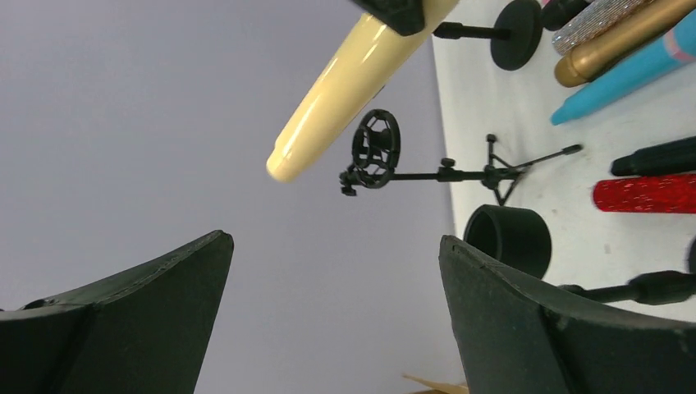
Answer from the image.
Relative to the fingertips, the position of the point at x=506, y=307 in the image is lower.
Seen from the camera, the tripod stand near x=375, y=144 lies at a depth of 411 mm.
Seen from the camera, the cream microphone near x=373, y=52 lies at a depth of 182 mm.
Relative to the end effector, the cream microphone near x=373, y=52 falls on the right.
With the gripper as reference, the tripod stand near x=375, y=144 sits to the right.
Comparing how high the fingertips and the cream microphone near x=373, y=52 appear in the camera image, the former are lower.
